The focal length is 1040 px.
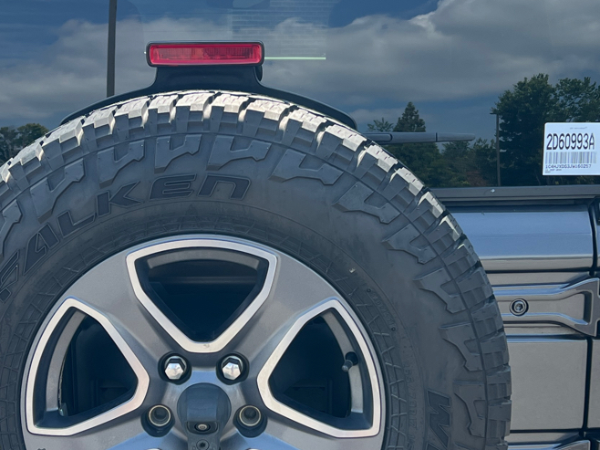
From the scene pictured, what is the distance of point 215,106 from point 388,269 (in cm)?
39

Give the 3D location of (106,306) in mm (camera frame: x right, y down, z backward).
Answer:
(-325, 136, -1729)

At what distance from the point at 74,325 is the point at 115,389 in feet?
1.04

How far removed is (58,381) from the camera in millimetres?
1791

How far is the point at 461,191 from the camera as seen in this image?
6.95ft

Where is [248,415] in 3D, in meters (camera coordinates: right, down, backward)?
(-0.09, 0.33, -1.78)

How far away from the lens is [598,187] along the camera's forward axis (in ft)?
7.01

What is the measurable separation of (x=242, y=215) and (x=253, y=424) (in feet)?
1.21

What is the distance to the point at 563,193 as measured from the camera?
2.13m

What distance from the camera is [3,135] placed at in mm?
2068

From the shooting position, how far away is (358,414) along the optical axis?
5.86 ft

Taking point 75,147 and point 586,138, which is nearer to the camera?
point 75,147

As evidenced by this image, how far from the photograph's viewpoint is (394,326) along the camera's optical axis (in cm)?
172

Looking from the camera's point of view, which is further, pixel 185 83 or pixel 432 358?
pixel 185 83

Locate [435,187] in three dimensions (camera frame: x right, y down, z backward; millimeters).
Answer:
(269, -73, -2116)

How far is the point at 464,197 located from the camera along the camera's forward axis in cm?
211

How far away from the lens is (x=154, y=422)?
1787mm

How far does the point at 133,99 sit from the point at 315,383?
2.08ft

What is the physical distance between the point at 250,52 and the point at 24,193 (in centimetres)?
57

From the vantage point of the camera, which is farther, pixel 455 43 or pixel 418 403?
pixel 455 43

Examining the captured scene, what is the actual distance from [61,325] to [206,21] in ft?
2.31
